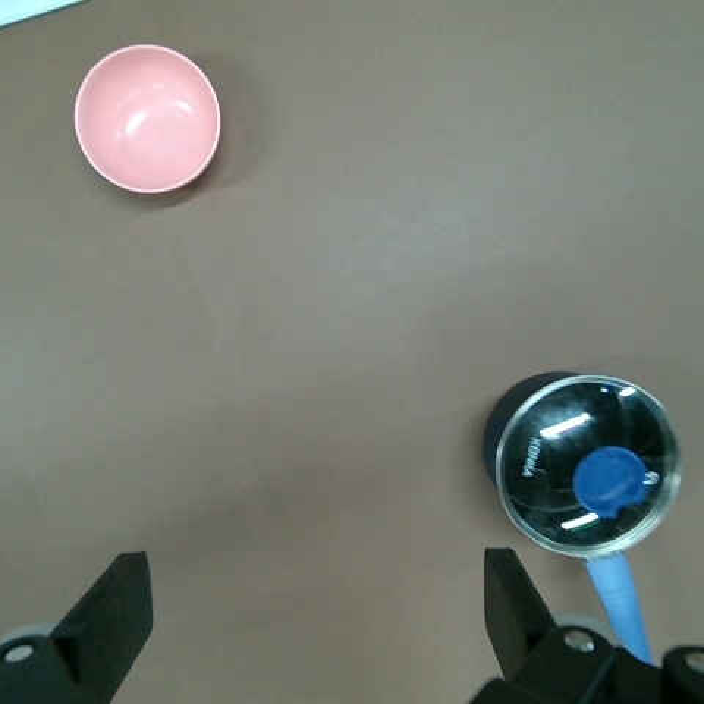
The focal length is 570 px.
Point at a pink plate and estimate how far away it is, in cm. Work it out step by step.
Location: (148, 118)
Opposite edges: (147, 46), (147, 192)
Size in the image = 192 − 46 = 146 px
Real size ≈ 13.6 cm
Depth = focal length × real size / size in the image = 570 × 13.6 / 146 = 53.1 cm
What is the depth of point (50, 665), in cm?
10.0
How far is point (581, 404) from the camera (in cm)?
52.0
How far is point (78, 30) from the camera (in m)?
0.570
